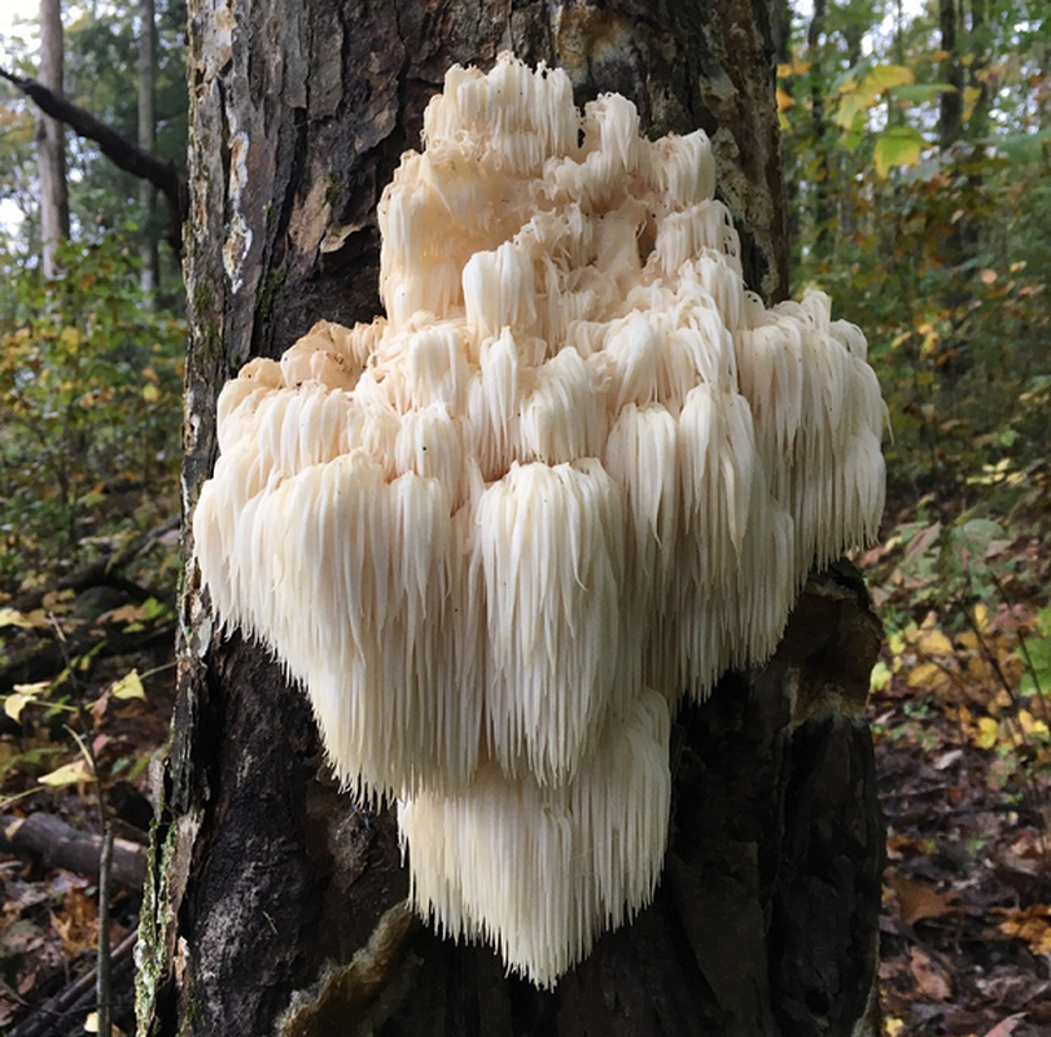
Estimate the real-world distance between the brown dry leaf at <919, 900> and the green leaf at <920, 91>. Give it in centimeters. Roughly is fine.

86 cm

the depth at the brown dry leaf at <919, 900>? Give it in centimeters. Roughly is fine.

115 cm

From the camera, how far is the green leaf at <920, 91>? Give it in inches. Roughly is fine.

48 in

